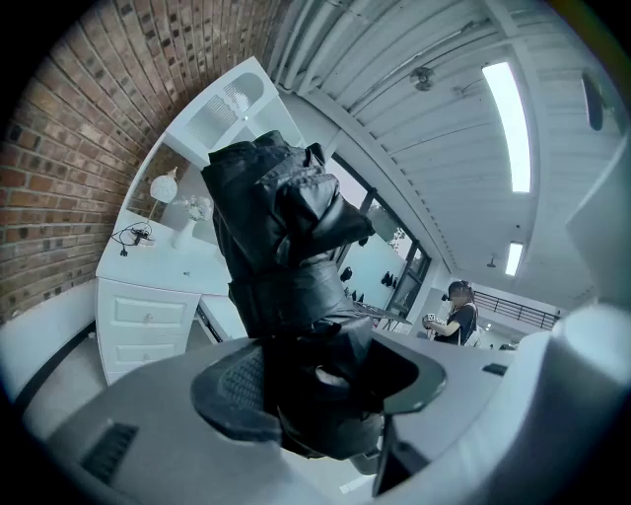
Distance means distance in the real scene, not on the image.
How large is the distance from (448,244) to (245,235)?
4.075 meters

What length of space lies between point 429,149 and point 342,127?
43.12 inches

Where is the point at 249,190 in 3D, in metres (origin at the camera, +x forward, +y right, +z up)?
(0.070, -0.035, 0.033)

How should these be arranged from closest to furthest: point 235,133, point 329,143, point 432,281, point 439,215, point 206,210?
point 235,133
point 206,210
point 329,143
point 439,215
point 432,281

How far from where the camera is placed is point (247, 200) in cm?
7.1

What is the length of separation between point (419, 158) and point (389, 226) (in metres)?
1.272

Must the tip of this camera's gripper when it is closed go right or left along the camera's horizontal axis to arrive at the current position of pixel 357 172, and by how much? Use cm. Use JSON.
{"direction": "right", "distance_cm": 60.4}

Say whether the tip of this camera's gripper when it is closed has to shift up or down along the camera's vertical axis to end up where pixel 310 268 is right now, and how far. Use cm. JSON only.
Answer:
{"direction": "up", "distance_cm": 4.6}

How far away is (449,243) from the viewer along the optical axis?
107.11 inches

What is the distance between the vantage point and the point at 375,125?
142.9 cm

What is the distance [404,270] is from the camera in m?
2.903

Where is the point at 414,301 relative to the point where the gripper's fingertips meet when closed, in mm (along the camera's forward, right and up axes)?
(3072, 2364, -1071)

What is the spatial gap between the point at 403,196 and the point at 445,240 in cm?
175.1

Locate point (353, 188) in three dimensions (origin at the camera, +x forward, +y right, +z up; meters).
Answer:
(2.151, 0.554, 1.031)

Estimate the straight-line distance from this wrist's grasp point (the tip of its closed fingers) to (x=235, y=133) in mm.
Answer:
973

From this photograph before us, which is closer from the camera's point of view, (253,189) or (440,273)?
(253,189)

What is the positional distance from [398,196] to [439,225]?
4.034ft

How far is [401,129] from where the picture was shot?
1.293 m

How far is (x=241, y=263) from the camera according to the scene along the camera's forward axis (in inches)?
3.11

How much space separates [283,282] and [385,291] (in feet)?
10.255

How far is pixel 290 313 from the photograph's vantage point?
7.4 cm

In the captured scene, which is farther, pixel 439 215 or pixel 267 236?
pixel 439 215

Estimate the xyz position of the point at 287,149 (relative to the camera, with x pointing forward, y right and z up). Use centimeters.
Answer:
(7.9, -1.9, 6.5)

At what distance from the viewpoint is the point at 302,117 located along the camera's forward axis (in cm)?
132.1

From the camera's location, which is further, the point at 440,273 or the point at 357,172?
the point at 440,273

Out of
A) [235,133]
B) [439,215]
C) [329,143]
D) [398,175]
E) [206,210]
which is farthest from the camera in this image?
[439,215]

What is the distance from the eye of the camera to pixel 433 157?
4.527 feet
